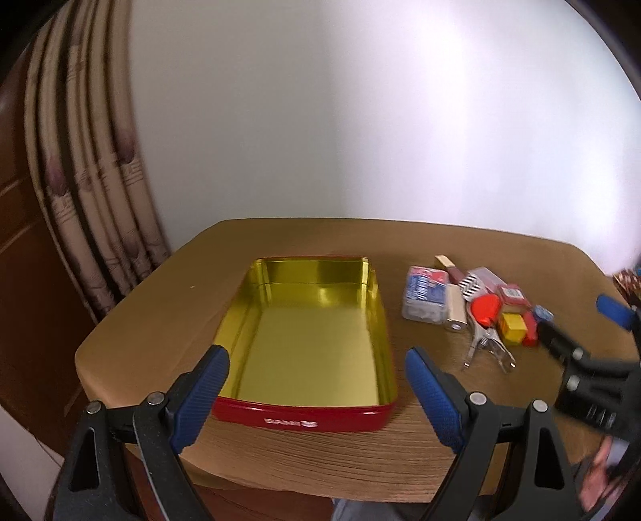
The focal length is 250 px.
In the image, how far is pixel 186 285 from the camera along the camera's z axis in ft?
1.50

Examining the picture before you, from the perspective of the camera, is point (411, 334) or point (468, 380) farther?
point (411, 334)

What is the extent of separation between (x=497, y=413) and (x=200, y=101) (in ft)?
3.06

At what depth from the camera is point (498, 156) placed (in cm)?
44.9

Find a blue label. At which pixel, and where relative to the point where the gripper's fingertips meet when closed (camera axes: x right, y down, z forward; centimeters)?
[426,295], offset (15.5, -0.7, 19.4)

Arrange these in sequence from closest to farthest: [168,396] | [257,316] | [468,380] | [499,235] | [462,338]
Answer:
[168,396] → [468,380] → [462,338] → [257,316] → [499,235]

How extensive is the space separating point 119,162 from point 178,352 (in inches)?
32.50

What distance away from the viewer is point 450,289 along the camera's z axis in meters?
0.34

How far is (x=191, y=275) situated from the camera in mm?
491

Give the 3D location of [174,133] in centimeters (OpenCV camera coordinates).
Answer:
(-51.4, -51.4, 67.3)

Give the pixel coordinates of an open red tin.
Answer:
[301,419]

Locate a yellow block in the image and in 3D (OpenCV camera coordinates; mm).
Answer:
[513,327], at (268, 70, 252)

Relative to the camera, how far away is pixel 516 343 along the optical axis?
25.6 centimetres

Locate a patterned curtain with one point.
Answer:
(92, 200)

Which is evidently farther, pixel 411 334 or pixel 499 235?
pixel 499 235

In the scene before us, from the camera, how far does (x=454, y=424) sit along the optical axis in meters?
0.06

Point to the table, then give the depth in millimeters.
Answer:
(281, 249), 551 millimeters

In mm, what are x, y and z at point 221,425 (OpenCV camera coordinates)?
(-104, 164, 219)

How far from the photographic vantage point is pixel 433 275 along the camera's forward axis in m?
0.36

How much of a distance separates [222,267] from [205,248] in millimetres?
140

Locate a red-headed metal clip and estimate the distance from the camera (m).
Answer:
[487, 311], 0.285 m

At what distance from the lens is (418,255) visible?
1.555ft

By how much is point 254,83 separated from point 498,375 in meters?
0.84
